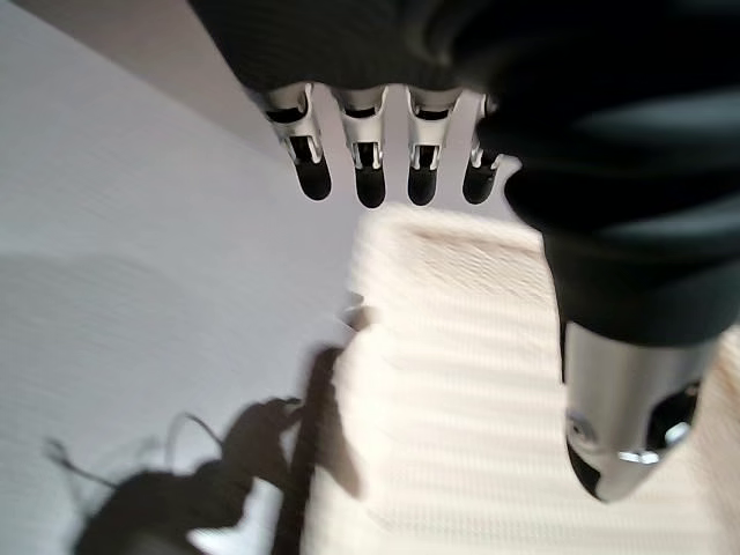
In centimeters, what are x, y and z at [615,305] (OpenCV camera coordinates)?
(4.3, 0.1, 6.5)

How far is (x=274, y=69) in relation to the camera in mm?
76

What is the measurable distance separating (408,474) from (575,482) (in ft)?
0.470

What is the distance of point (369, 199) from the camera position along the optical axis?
19.5 cm

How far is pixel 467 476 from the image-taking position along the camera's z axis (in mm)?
288

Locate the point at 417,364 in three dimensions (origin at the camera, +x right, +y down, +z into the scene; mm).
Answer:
(36, 59, 322)

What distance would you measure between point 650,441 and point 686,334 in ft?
0.110

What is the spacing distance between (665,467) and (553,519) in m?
0.128

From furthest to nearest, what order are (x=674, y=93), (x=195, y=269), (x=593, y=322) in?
(x=195, y=269), (x=593, y=322), (x=674, y=93)

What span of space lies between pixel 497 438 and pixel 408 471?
3.27 inches

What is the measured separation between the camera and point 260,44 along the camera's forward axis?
71mm

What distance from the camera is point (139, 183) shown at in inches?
15.04

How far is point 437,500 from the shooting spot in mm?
276

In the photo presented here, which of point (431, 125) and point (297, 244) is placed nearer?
point (431, 125)

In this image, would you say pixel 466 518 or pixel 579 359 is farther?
pixel 466 518

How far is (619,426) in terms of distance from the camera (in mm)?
82

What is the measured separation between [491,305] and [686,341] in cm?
30.4

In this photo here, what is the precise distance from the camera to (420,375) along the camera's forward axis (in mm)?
319

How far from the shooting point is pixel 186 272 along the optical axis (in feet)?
1.146

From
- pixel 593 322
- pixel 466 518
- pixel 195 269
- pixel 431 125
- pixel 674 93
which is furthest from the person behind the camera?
pixel 195 269

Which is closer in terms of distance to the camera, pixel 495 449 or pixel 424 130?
pixel 424 130

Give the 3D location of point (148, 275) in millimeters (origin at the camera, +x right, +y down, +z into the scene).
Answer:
(-213, -21, 338)
